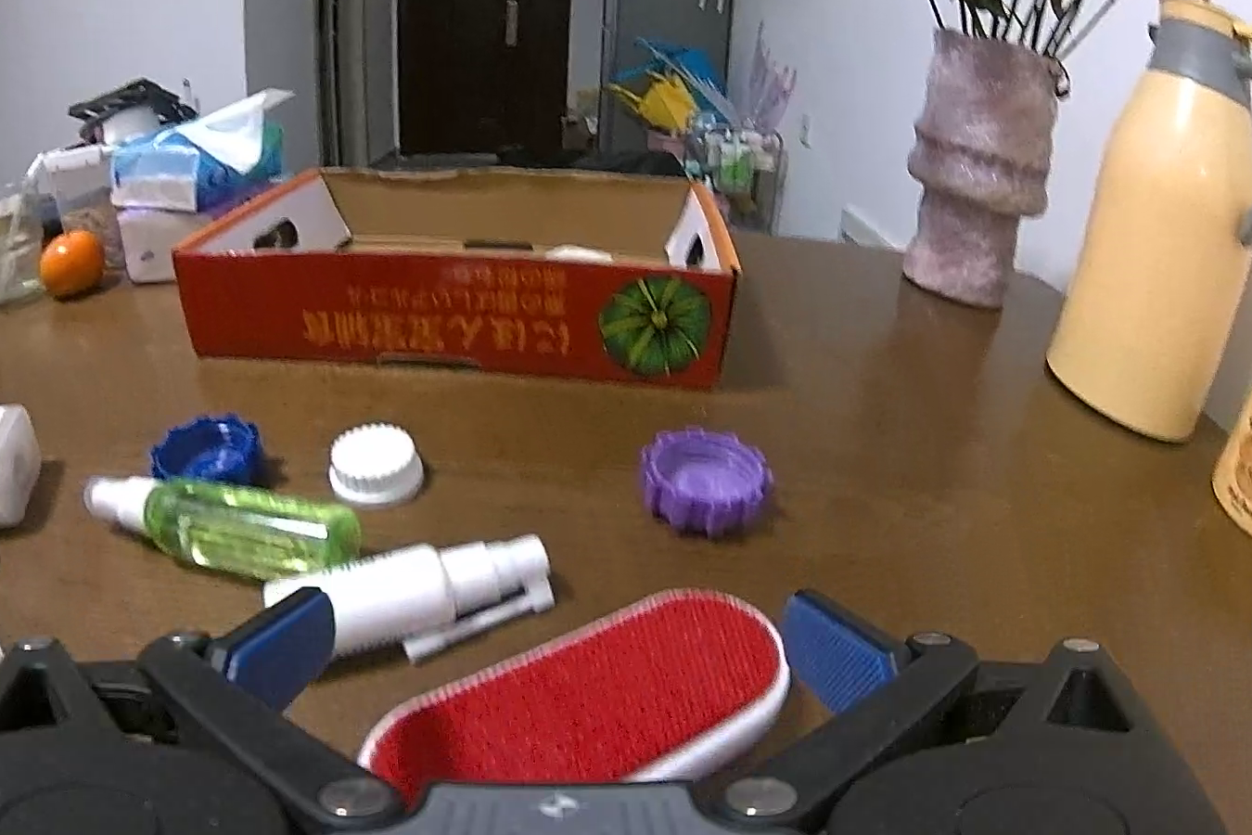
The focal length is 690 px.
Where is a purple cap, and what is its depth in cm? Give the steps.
Pixel: (706, 469)
Edge pixels: (640, 473), (770, 492)
Apparent span = √((770 - 640)² + (492 - 473)²) = 131 px
Actual span ≈ 5.4 cm
Distance = focal length · actual span / apparent span = 690 · 5.4 / 131 = 28.4 cm
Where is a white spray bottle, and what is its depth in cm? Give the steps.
Pixel: (421, 588)
Edge pixels: (397, 548), (425, 655)
Apparent span = √((425 - 397)² + (655 - 548)²) = 111 px
Actual span ≈ 3.7 cm
Distance = focal length · actual span / apparent span = 690 · 3.7 / 111 = 23.0 cm
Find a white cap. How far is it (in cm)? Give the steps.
Pixel: (375, 465)
Edge pixels: (329, 477), (420, 455)
Apparent span = √((420 - 329)² + (477 - 455)²) = 94 px
Actual span ≈ 4.1 cm
Distance = focal length · actual span / apparent span = 690 · 4.1 / 94 = 30.1 cm
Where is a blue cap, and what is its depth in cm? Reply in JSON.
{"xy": [212, 451], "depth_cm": 29.6}
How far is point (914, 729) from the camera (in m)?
0.068
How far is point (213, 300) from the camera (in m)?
0.369
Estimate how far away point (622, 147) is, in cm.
287.9
